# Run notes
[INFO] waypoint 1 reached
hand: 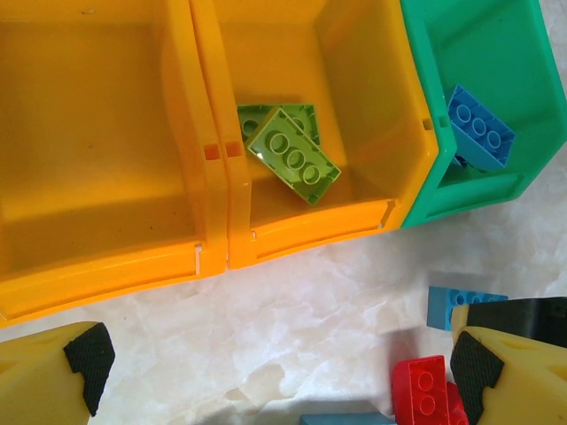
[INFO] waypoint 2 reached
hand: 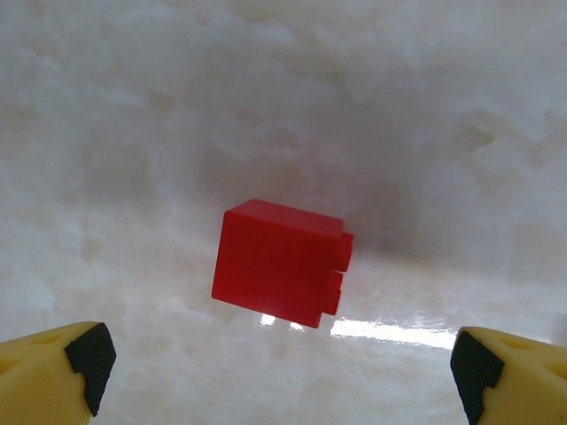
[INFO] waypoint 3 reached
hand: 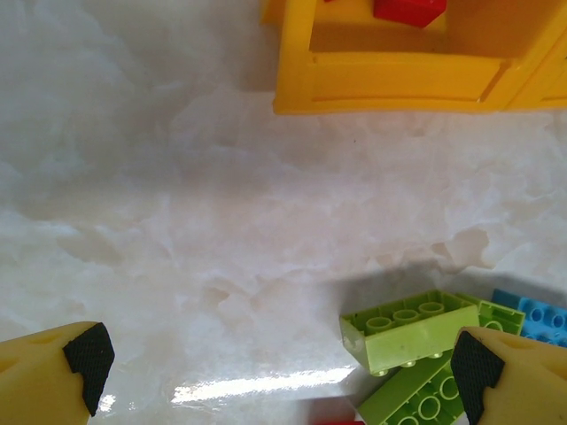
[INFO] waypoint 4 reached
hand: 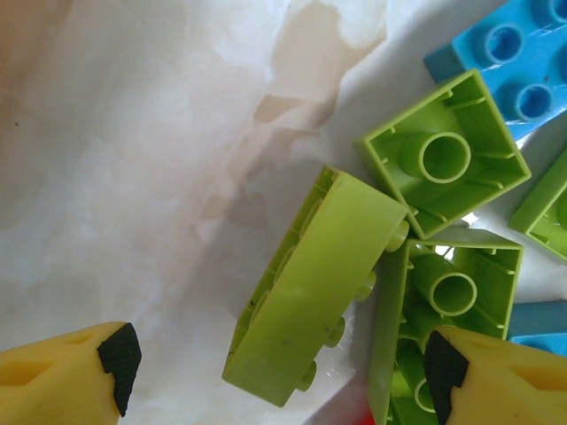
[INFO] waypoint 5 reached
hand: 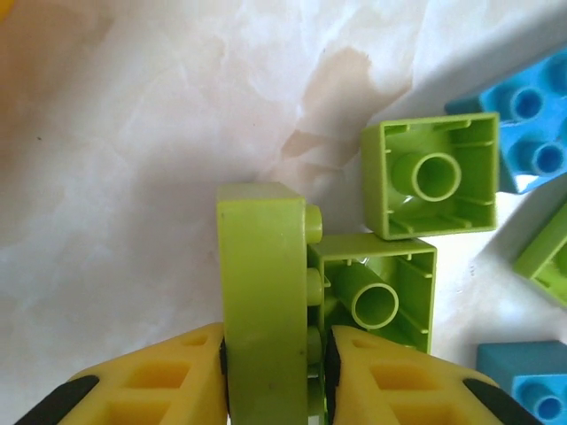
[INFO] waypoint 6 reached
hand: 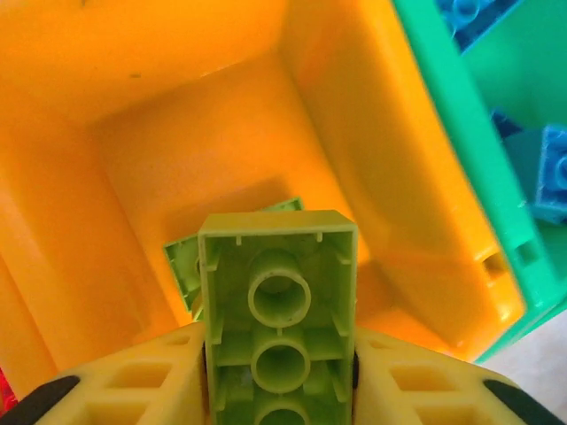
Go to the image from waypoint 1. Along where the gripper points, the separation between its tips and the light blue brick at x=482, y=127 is 0.19m.
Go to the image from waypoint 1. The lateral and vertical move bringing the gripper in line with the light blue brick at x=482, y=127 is 0.15m to the right and 0.02m up.
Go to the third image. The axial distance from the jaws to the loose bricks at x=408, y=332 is 0.06m.
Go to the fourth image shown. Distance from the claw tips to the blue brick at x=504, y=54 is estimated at 0.09m.
